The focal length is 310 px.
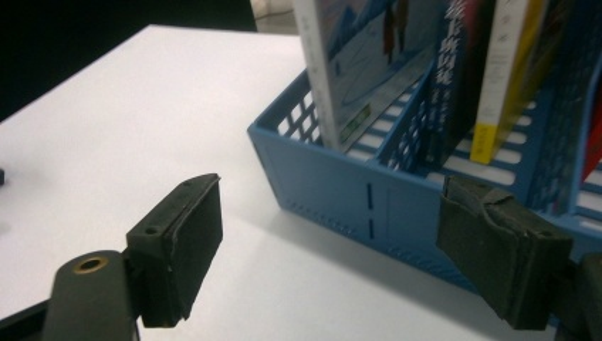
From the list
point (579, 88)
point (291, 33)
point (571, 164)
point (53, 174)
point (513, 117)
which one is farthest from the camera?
point (291, 33)

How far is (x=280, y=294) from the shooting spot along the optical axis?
21.5 centimetres

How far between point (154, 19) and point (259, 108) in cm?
125.6

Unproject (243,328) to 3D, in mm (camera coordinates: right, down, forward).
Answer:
(-38, 105, 205)

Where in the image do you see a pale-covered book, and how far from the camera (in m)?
(355, 64), 0.240 m

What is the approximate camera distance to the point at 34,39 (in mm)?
889

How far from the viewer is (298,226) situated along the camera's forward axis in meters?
0.25

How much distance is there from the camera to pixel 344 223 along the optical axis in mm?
216

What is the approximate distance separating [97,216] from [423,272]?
0.978 ft

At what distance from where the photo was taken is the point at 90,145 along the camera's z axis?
38.3 centimetres

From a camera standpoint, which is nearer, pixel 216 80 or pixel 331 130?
pixel 331 130

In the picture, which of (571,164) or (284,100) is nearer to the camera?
(571,164)

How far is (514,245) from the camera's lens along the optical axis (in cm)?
6.5

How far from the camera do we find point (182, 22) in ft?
4.68

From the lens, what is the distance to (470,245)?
0.08 meters

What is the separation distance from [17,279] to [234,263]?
0.663 ft

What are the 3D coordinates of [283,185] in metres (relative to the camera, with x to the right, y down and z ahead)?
(-0.013, 0.011, 0.227)

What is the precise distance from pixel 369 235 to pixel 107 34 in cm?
131.0
